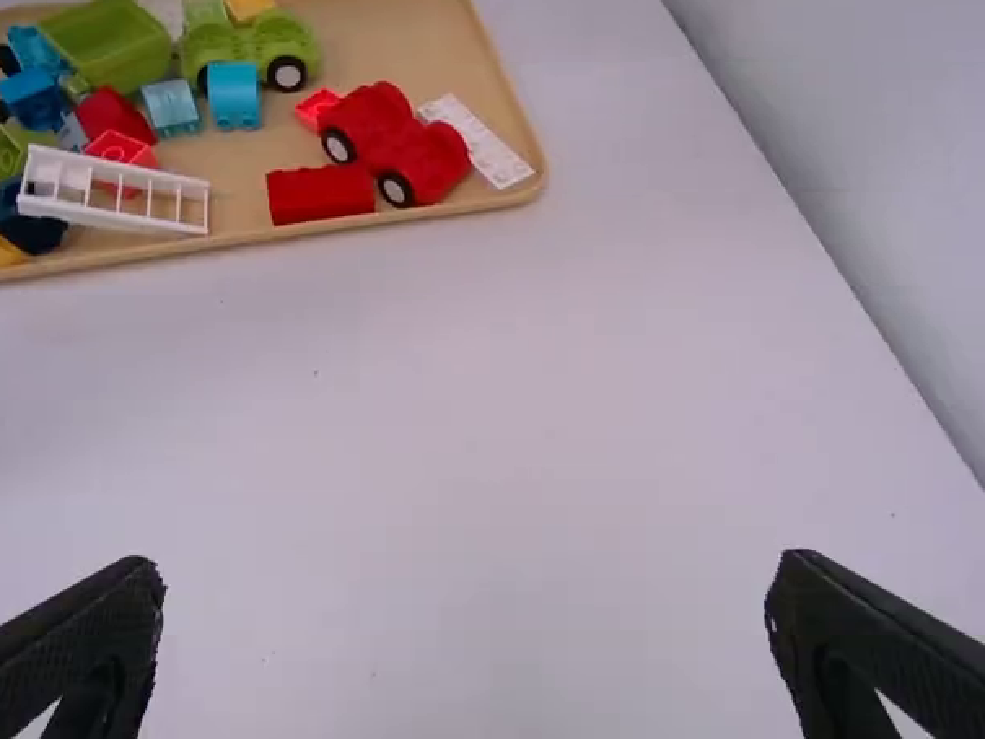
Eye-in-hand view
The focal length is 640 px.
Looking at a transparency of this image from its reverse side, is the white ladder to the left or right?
Right
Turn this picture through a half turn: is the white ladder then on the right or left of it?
Right
